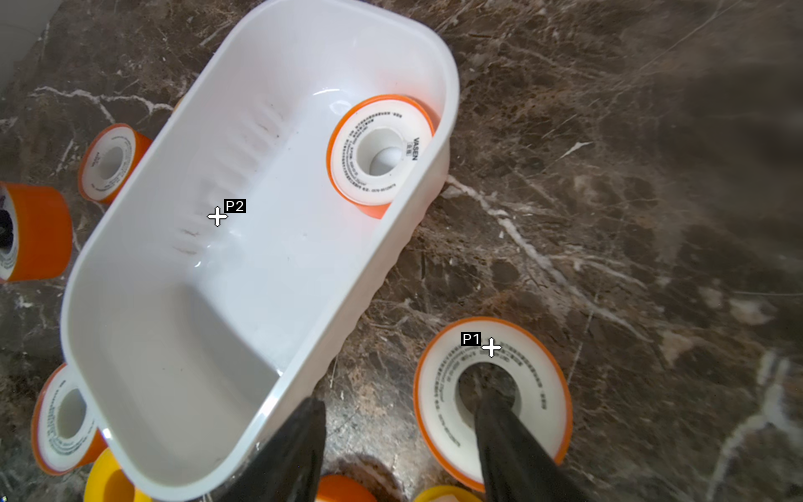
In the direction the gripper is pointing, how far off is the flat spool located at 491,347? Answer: 4.3 centimetres
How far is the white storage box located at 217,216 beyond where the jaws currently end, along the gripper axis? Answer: 14.3 centimetres
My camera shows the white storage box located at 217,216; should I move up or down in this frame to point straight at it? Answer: up
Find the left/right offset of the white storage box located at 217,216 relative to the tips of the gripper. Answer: left 14.5 centimetres
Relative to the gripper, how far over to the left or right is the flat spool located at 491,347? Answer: right 4.5 centimetres
